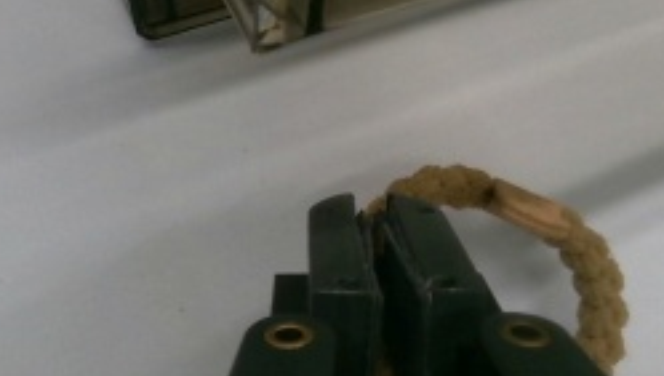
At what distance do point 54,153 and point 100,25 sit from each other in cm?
4.1

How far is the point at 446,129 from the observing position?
0.150 m

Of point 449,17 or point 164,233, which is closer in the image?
point 164,233

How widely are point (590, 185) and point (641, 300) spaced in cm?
3.0

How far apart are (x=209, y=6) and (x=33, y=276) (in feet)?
0.264

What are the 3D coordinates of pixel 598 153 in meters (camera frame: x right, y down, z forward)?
(0.069, -0.009, 0.152)

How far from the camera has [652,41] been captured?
0.176 m

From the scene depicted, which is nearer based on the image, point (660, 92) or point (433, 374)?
point (433, 374)

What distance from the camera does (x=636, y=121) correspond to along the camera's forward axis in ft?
0.522

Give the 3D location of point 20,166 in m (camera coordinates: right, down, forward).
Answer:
(-0.072, -0.005, 0.129)

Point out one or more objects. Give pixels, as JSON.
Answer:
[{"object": "tan braided cord ring", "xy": [558, 241]}]

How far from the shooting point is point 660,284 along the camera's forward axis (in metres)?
0.135

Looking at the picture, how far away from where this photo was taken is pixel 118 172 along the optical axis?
0.431 ft

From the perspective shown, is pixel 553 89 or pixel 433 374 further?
pixel 553 89

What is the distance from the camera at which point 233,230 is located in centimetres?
12.8

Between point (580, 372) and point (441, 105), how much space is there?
99 mm

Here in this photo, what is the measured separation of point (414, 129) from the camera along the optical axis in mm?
148

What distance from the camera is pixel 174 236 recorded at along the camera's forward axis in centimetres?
12.6
